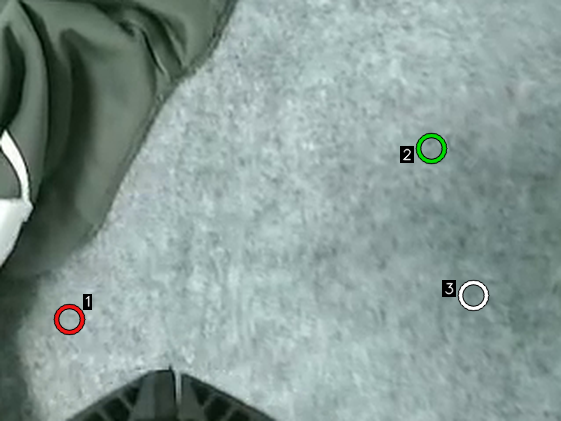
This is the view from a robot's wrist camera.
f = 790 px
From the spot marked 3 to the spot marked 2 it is 0.045 m.
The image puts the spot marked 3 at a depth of 0.239 m.
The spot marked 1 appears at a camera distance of 0.247 m.
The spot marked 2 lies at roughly 0.245 m from the camera.
